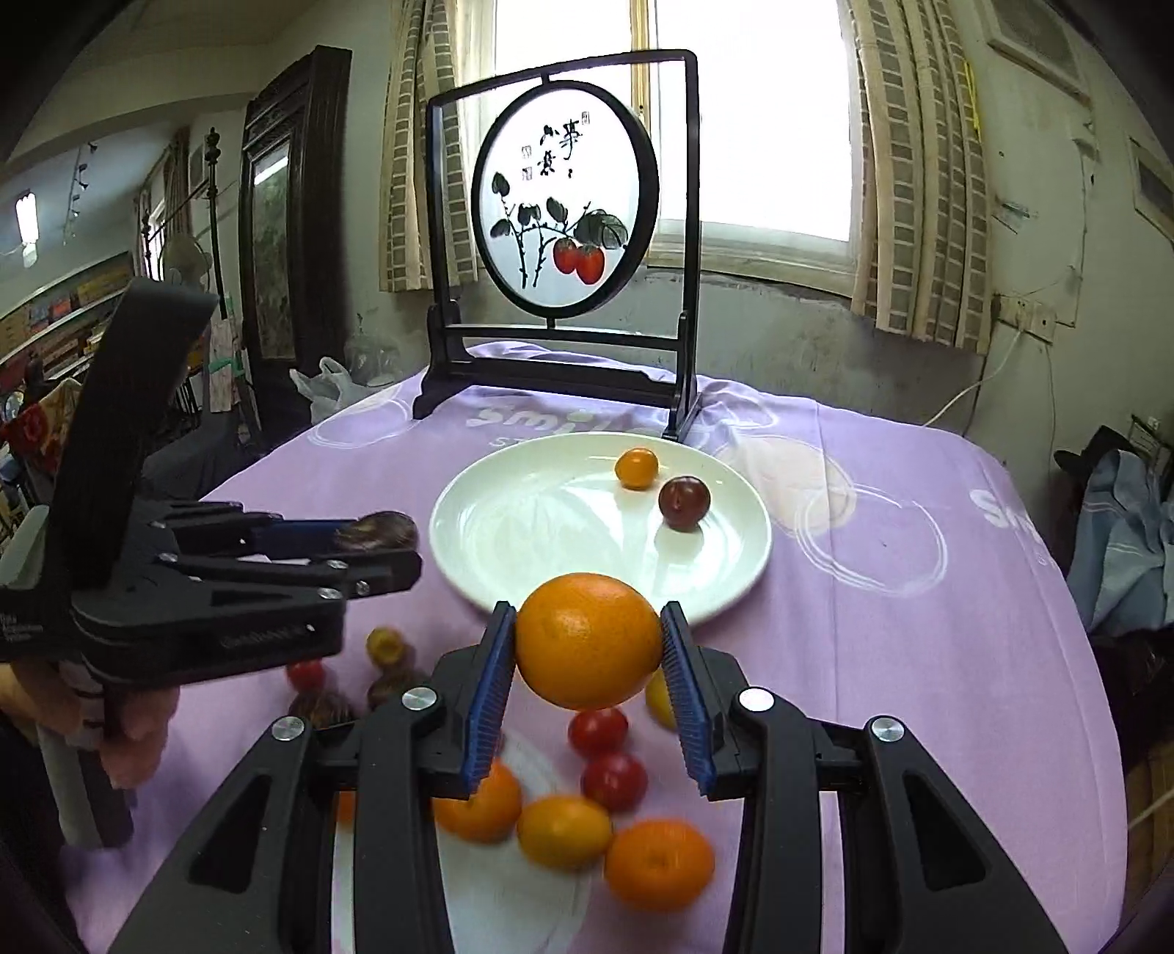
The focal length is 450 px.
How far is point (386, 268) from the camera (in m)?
1.114
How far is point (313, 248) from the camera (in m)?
1.158
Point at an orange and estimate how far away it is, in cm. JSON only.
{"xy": [587, 641], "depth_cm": 10.0}
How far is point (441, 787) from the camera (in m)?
0.063
